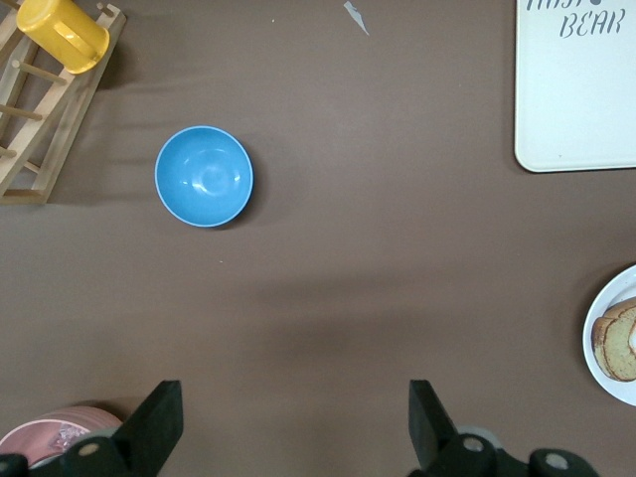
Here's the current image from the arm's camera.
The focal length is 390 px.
Wrist camera up/down from the gripper's centerline toward the blue bowl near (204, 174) ... up
depth to the blue bowl ... 55.3 cm
sideways alignment to the blue bowl ... 15.9 cm to the left
